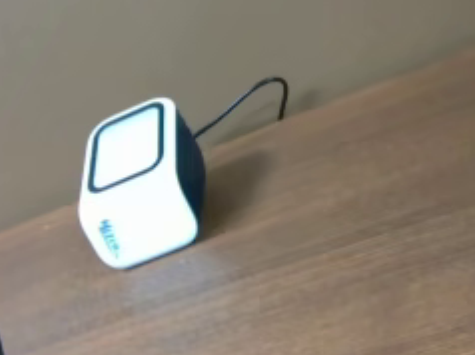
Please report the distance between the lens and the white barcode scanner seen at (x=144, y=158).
0.522 m.
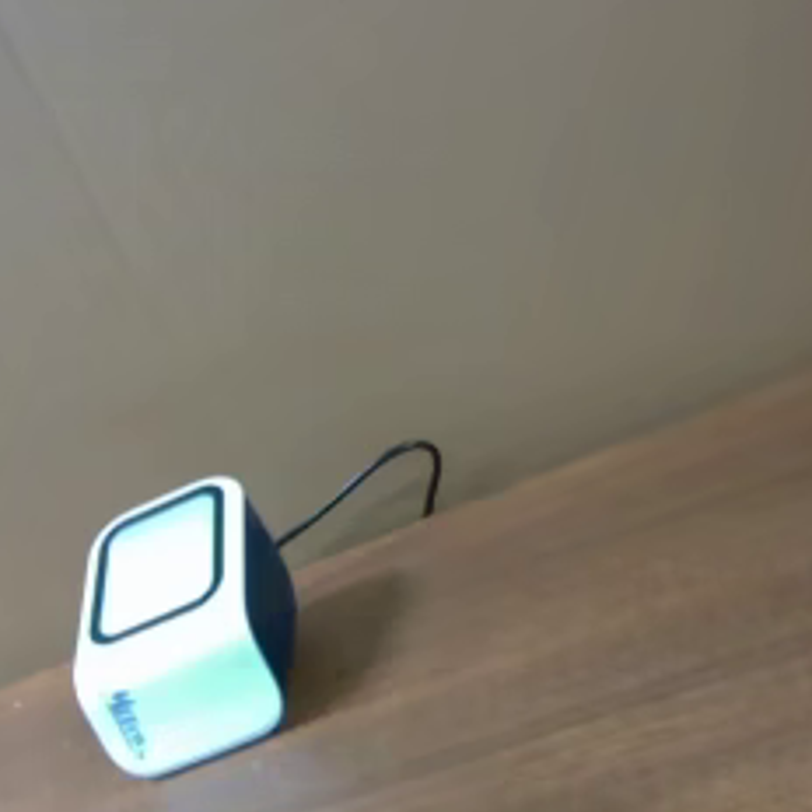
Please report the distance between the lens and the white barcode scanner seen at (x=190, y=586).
0.520 m.
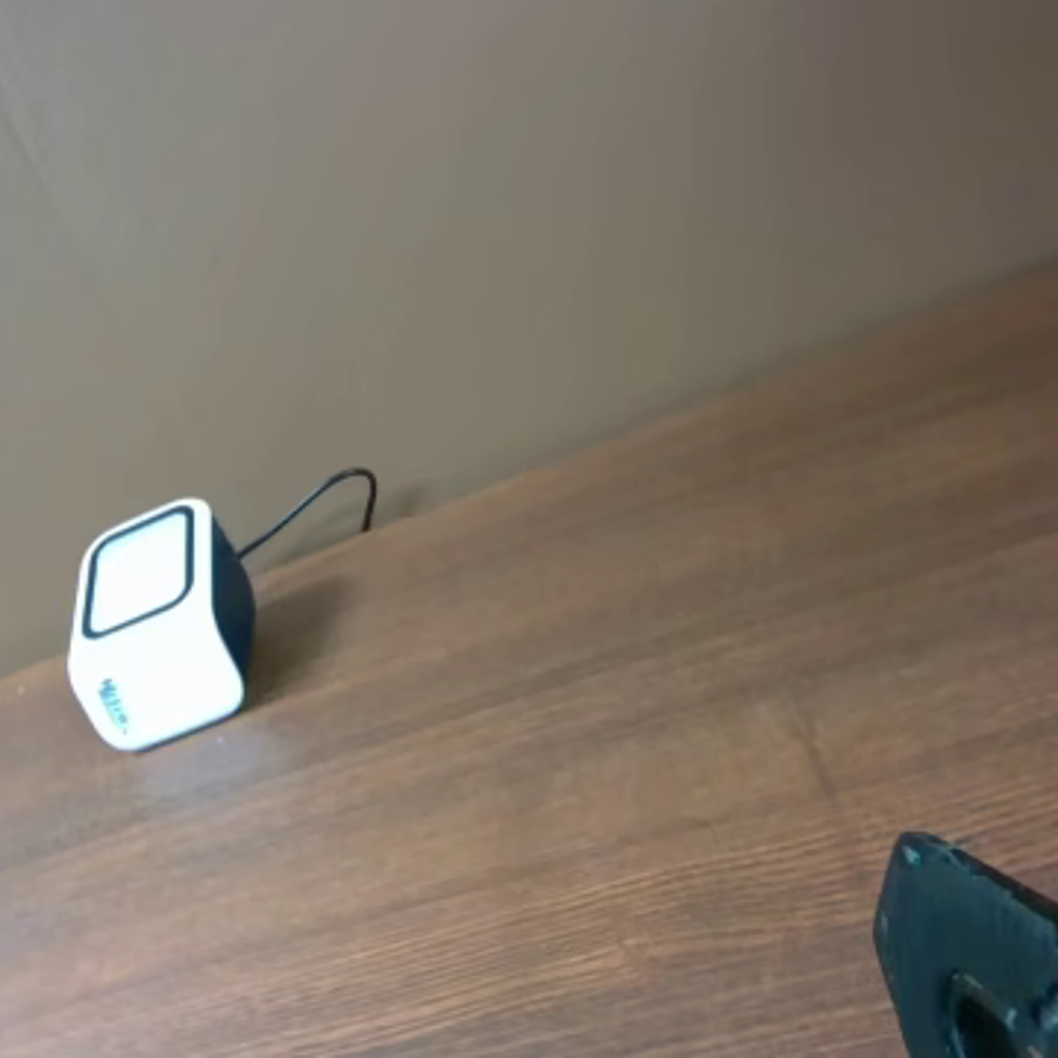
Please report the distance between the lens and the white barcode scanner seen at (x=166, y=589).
0.521 m.
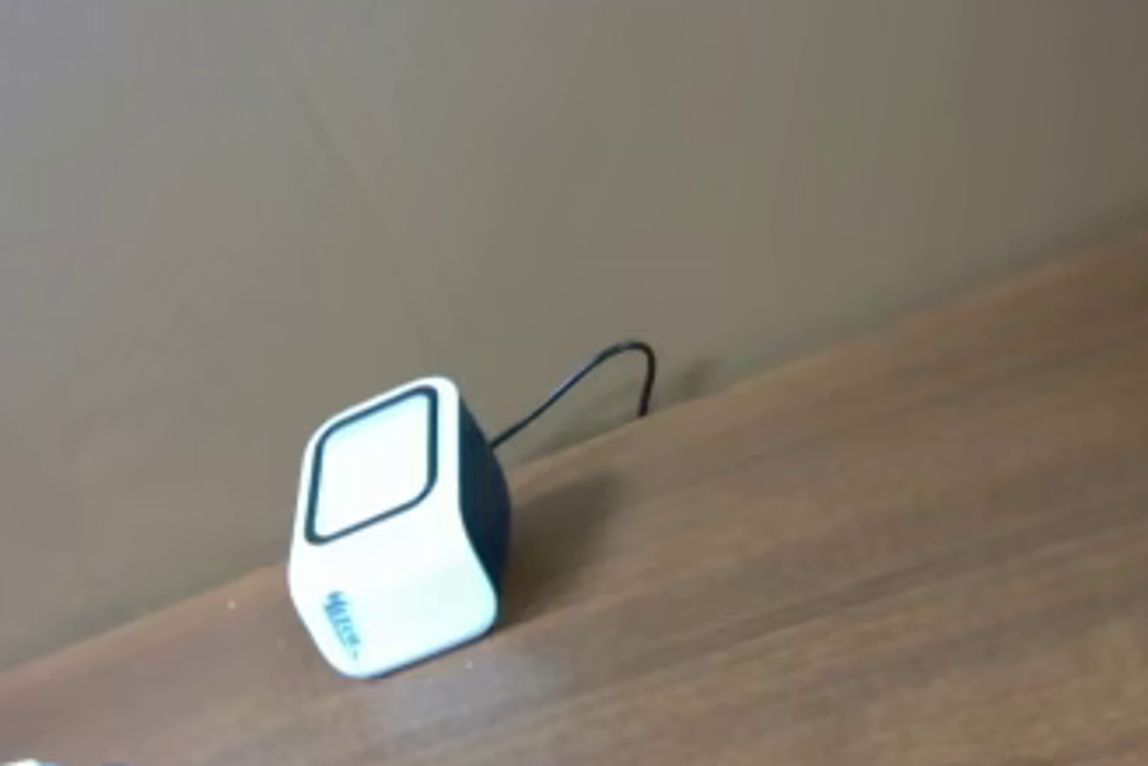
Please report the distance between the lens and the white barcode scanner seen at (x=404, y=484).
0.522 m.
